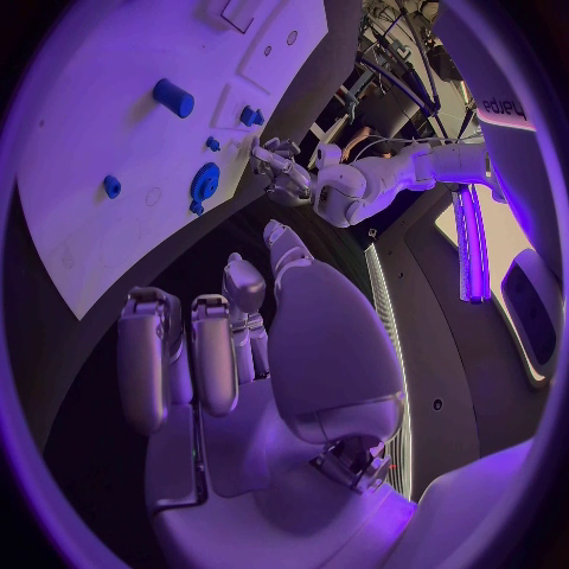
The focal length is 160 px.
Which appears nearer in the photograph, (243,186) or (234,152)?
(234,152)

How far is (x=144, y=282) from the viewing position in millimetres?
242

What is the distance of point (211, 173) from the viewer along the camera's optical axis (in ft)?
0.750

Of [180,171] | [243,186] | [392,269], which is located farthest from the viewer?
[392,269]

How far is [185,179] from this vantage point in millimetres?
195

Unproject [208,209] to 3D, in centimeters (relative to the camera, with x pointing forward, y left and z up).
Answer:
(31.9, 16.0, 13.3)

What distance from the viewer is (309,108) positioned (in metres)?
0.397

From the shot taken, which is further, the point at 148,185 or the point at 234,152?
the point at 234,152

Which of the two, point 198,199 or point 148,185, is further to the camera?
point 198,199

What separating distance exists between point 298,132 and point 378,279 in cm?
231.1

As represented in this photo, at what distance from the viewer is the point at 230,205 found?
0.431 meters

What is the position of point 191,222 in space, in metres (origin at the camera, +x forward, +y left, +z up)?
(0.293, 0.184, 0.103)

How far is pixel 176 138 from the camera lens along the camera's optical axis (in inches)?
5.15

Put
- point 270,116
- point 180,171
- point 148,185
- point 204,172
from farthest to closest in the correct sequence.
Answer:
point 270,116, point 204,172, point 180,171, point 148,185

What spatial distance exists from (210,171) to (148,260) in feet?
0.535

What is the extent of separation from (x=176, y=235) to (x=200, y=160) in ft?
0.425

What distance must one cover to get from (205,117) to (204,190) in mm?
101

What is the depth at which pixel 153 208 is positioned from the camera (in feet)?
0.550

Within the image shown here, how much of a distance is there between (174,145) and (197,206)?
0.389ft

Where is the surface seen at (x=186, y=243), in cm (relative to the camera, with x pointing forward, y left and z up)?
(32.8, 21.6, 7.5)

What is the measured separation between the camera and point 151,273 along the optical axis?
0.252 m

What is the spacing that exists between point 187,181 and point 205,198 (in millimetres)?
48

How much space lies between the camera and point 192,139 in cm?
15.5
